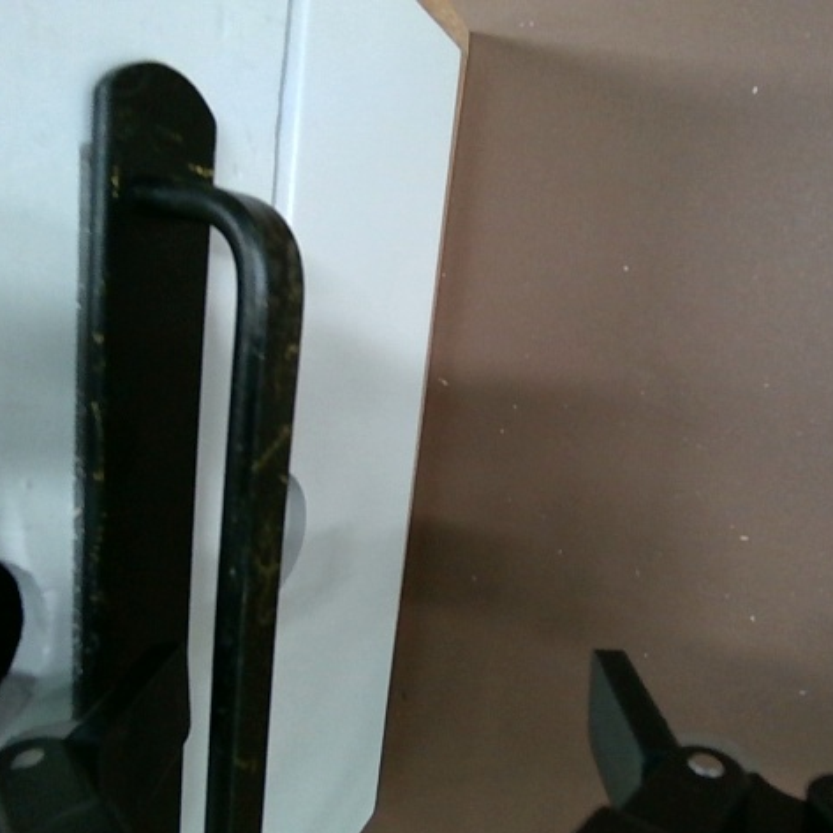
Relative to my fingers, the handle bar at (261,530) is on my left.
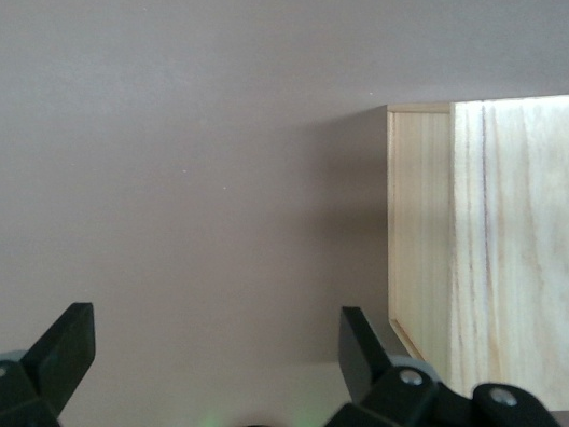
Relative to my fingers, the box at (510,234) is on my right.
